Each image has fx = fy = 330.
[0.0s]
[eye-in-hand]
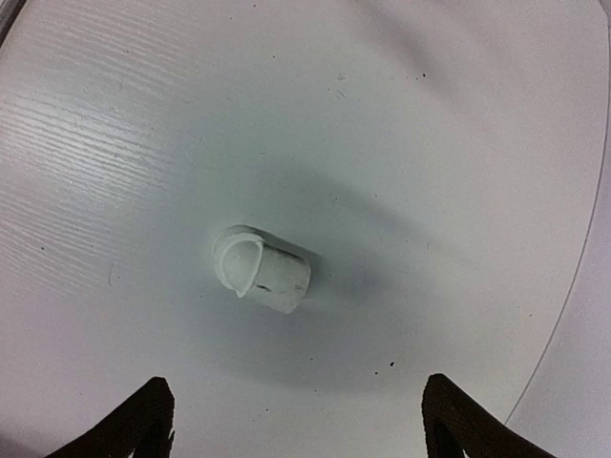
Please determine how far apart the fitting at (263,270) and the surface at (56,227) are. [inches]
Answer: 5.6 inches
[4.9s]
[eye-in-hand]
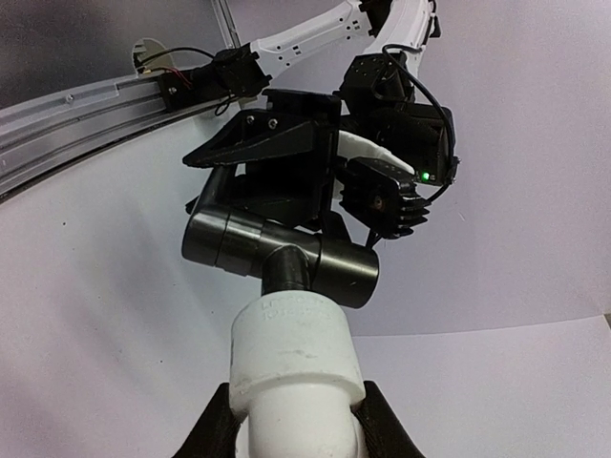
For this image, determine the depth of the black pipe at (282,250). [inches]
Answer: 5.3 inches
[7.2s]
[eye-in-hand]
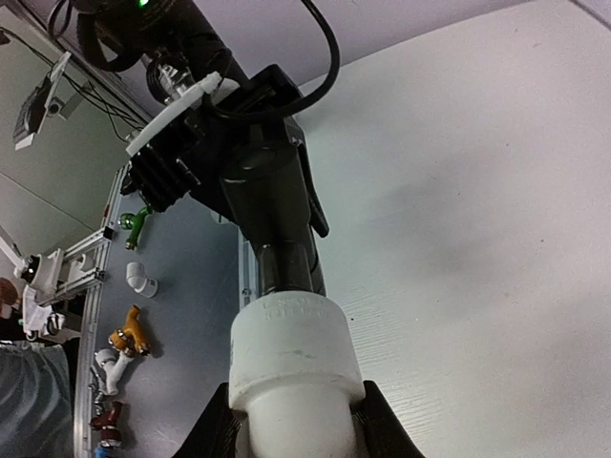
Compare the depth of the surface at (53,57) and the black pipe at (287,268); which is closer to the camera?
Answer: the black pipe at (287,268)
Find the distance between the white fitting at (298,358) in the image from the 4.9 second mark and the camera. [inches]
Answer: 2.9 inches
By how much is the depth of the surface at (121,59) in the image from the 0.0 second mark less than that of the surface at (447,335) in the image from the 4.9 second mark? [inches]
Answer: 28.3 inches
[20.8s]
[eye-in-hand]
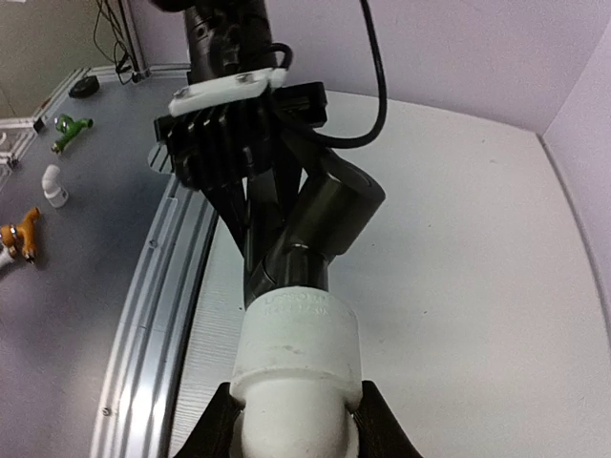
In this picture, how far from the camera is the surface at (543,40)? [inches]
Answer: 19.8 inches
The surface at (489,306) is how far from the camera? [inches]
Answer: 16.7 inches
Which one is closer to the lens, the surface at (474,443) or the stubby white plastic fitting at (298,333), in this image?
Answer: the stubby white plastic fitting at (298,333)
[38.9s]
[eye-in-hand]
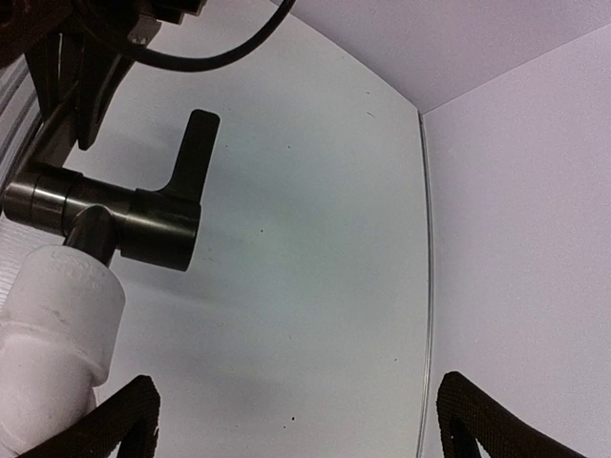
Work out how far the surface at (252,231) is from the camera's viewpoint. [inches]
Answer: 16.5 inches
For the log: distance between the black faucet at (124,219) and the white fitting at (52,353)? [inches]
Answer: 2.3 inches
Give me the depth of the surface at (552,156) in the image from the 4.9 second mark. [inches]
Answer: 22.6 inches
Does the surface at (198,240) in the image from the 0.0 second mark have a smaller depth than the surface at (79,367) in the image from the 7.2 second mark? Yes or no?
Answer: yes
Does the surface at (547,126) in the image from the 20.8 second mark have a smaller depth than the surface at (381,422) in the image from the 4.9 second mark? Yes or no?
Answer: no
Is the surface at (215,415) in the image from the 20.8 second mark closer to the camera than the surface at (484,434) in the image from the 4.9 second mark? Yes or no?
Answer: yes
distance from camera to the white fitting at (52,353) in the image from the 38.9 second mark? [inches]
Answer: 2.6 inches
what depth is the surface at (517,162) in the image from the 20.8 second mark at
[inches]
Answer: 23.9 inches
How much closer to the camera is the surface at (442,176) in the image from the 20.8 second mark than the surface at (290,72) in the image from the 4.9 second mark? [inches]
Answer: 4.9 inches
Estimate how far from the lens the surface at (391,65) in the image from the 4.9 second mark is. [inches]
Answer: 11.6 inches
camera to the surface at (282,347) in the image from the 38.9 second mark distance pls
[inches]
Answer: 15.9 inches
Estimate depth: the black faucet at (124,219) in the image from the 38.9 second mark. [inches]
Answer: 4.4 inches
